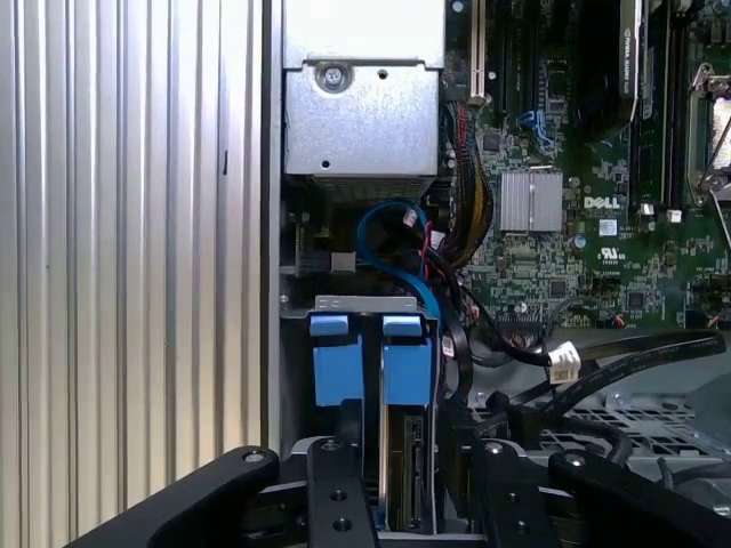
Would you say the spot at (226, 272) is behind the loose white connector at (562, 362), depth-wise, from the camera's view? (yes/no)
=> yes
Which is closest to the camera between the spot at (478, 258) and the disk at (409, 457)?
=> It looks like the disk at (409, 457) is nearer.
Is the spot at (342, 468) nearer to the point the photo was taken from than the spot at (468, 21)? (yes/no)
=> yes
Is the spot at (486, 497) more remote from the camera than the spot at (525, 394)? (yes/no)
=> no
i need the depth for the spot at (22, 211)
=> Roughly 34.8 cm.
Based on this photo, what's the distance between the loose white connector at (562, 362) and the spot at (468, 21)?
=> 24.4 cm
